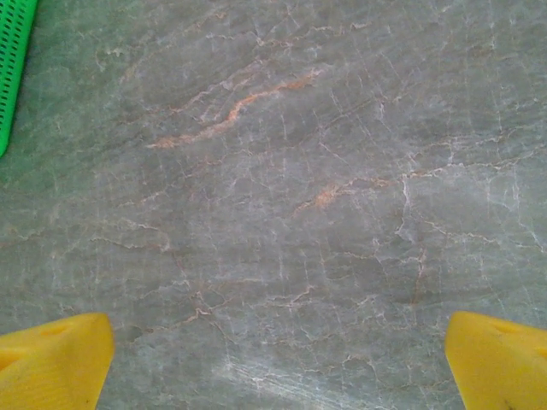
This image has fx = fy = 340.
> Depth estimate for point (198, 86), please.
around 31.6 cm
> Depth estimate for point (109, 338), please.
around 9.5 cm
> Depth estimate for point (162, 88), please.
around 33.0 cm
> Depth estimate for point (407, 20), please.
around 25.4 cm
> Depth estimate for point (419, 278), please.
around 23.9 cm
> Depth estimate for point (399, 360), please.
around 24.0 cm
